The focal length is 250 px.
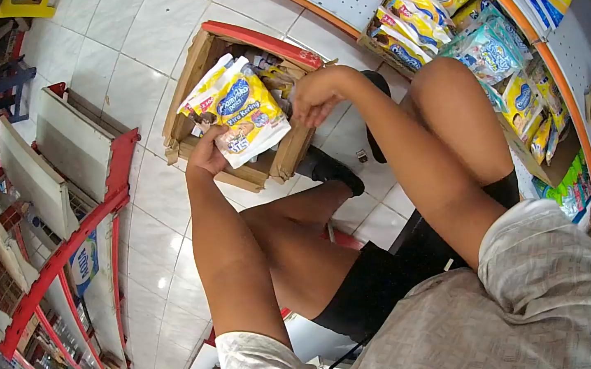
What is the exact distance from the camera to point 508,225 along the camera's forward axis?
0.560 ft

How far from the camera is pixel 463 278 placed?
21.7cm

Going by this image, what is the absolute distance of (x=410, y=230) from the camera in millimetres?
471

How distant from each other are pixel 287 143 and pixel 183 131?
250 mm

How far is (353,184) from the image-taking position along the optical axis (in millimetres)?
753

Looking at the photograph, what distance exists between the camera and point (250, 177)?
57.2 centimetres

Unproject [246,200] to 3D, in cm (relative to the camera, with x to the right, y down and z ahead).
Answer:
(-18.2, 5.6, 91.9)

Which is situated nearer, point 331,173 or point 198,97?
point 198,97

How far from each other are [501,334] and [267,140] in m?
0.457

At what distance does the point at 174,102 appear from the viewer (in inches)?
18.70

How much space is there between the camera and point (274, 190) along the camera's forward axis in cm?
93.2

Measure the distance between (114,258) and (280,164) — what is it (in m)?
1.061

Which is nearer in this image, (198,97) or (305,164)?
(198,97)

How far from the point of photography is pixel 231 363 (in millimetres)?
206

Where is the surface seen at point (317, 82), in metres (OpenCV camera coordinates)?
(0.030, -0.156, 0.362)

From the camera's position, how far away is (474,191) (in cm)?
25.6

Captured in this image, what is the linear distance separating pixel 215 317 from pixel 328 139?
0.688 metres

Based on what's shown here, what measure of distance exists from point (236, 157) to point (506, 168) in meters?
0.484

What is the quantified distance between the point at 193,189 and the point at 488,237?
1.452 ft

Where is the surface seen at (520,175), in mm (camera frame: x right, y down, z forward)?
(775, -52, 620)
